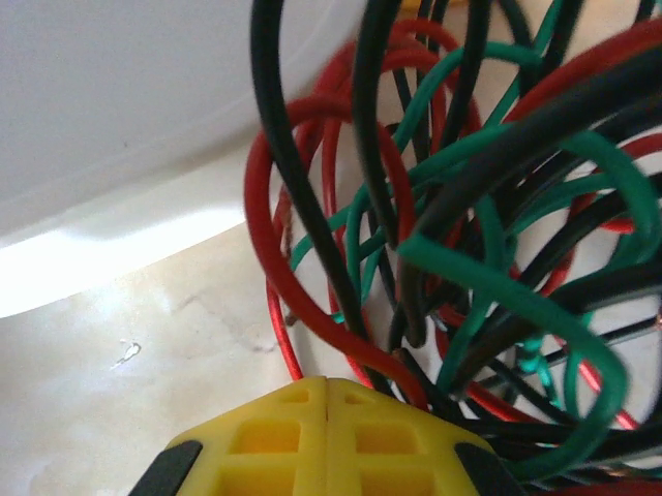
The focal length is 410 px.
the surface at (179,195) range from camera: 0.130 metres
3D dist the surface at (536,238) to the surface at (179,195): 0.113 metres
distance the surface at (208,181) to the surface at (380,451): 0.095 metres
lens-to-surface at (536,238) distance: 0.126 metres
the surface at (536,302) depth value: 0.055 metres
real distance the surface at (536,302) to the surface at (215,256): 0.094 metres
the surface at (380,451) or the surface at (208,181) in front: the surface at (380,451)
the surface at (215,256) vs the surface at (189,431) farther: the surface at (215,256)
